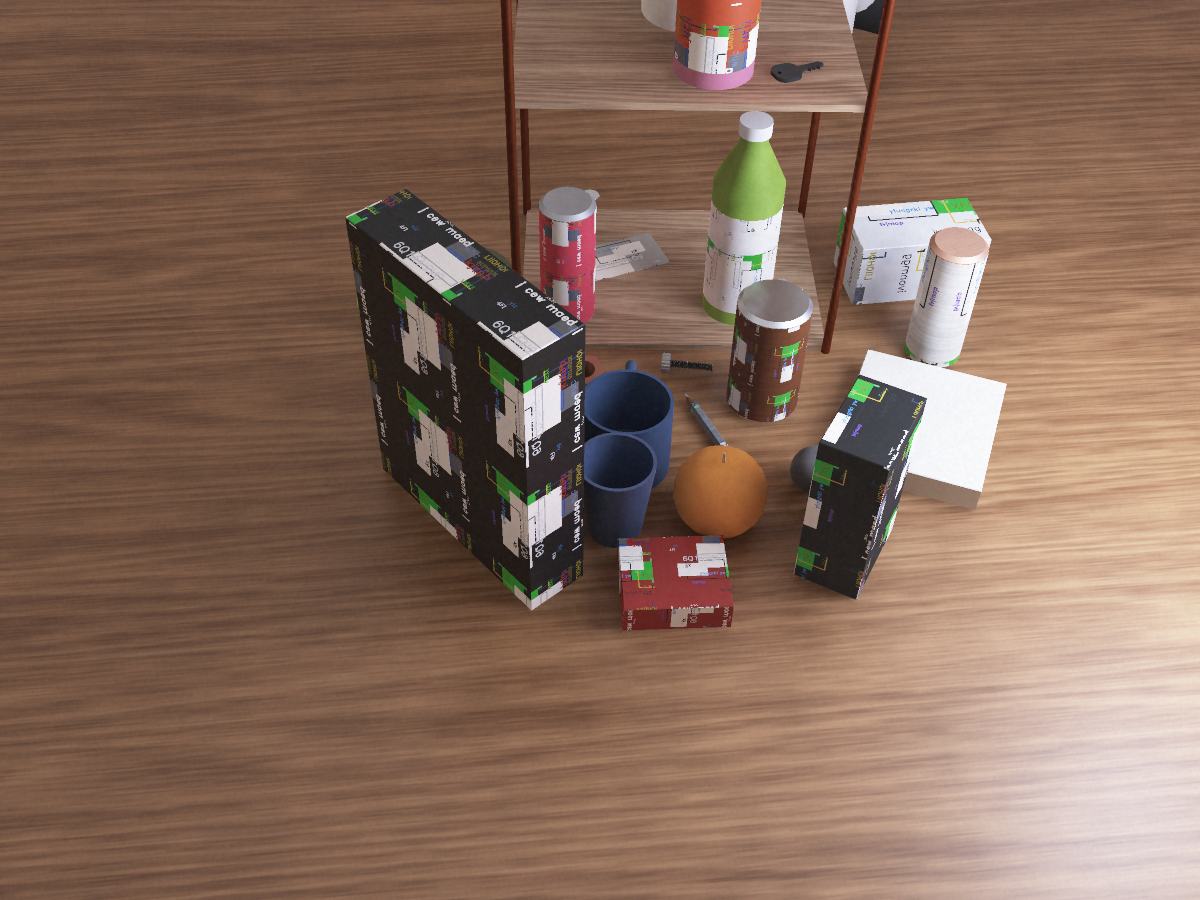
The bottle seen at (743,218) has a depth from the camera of 1.21 metres.
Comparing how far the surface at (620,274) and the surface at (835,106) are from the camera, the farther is the surface at (620,274).
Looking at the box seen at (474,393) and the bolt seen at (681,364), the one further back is the bolt.
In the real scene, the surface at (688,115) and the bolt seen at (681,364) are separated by 0.45 metres, point to point.
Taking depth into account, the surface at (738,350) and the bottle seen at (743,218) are 0.13 metres apart.
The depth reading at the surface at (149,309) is 1.32 metres.
